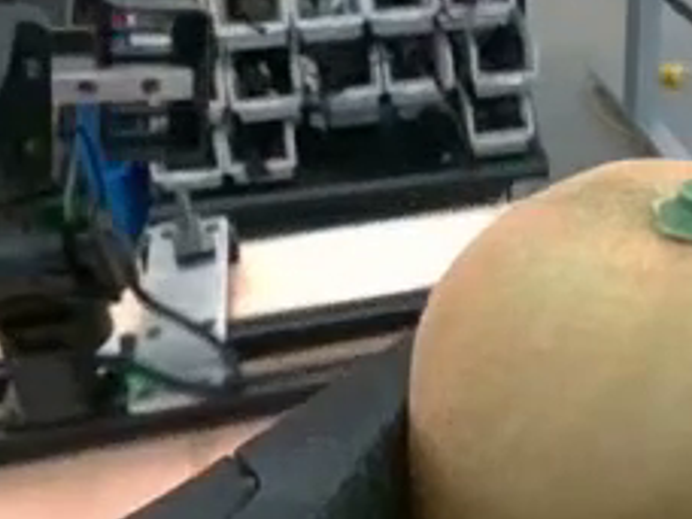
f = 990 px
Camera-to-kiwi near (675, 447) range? 0.07 meters
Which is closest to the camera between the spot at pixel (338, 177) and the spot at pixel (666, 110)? the spot at pixel (338, 177)
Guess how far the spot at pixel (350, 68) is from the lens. 2.19 meters
